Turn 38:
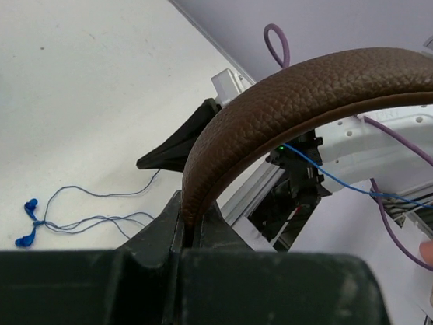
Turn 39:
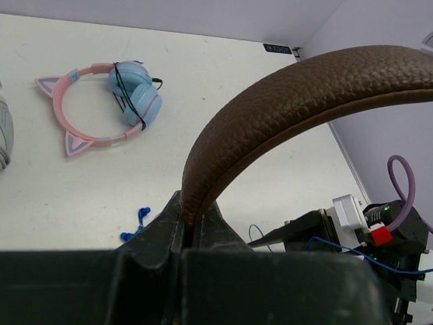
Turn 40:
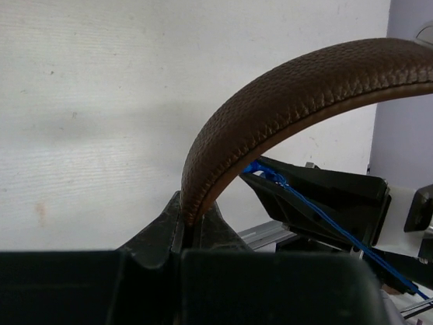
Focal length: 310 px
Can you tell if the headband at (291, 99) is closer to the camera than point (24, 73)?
Yes
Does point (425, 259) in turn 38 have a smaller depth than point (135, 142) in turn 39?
No
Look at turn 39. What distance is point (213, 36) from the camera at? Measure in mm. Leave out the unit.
875
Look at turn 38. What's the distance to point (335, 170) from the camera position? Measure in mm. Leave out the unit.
528
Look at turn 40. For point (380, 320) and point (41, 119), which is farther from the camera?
point (41, 119)
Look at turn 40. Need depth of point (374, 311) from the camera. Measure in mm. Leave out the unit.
31
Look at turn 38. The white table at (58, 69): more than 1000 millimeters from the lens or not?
No
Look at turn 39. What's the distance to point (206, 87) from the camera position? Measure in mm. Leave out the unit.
775
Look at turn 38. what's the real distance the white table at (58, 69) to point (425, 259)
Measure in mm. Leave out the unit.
1020
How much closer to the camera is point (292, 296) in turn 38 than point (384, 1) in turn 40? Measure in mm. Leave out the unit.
601
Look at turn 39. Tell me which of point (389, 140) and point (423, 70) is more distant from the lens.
point (389, 140)
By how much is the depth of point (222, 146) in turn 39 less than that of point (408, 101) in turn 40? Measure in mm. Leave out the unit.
618
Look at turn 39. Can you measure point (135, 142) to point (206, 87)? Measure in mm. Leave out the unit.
255
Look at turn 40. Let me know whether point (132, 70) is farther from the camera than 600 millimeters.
No
